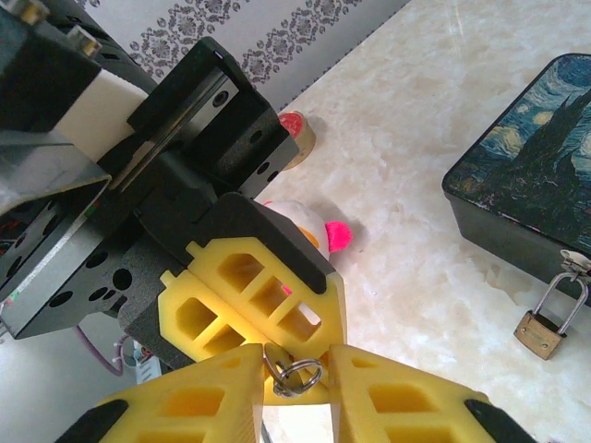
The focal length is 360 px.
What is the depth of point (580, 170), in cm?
26.9
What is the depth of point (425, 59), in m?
0.570
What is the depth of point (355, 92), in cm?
61.6
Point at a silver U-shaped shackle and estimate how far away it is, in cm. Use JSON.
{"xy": [573, 276], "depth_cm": 25.8}
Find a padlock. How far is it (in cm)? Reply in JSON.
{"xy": [540, 336], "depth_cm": 28.0}
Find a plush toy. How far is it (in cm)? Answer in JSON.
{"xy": [331, 237], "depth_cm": 41.9}
